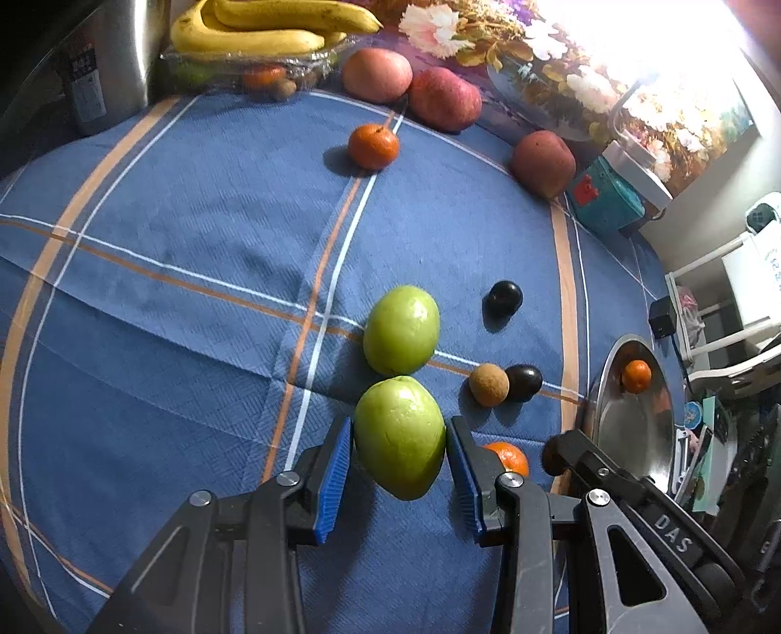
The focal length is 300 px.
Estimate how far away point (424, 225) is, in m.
0.209
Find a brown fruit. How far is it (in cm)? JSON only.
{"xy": [543, 161], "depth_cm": 24.1}
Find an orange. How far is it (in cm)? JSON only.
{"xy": [513, 459], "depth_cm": 15.5}
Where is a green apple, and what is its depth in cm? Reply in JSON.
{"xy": [397, 421], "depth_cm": 10.8}
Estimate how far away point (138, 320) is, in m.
0.122
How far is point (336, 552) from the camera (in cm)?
13.2
